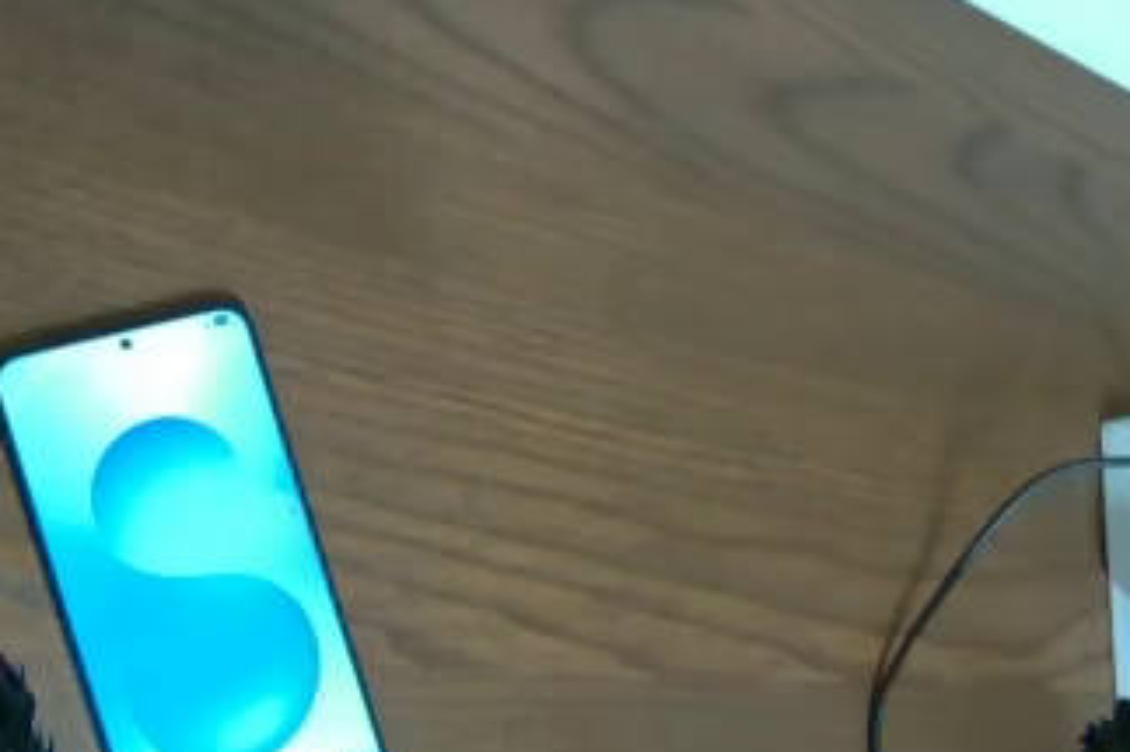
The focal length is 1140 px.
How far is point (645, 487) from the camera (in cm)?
42.6
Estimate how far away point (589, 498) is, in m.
0.41
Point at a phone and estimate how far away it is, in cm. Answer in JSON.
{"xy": [152, 463], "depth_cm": 31.9}
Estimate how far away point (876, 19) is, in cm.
54.9
